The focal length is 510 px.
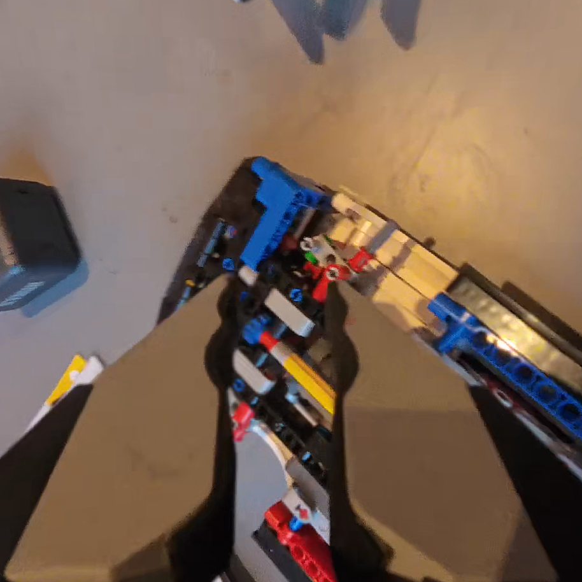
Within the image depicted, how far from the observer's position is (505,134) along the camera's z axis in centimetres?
21.3

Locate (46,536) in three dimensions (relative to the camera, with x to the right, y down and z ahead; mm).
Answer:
(-32, 33, 65)

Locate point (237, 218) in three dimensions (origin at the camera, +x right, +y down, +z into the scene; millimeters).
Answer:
(-22, -28, 215)

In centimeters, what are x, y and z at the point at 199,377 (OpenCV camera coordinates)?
(-1.7, 1.7, 9.5)

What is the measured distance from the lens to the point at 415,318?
0.20 m

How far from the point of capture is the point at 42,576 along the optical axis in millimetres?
60

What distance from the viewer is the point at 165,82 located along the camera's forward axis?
0.933ft

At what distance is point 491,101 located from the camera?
21.4cm

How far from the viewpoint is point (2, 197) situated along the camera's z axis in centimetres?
29.1

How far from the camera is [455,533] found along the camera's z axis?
0.217 ft

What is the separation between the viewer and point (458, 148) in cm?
22.1

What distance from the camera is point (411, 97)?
228mm
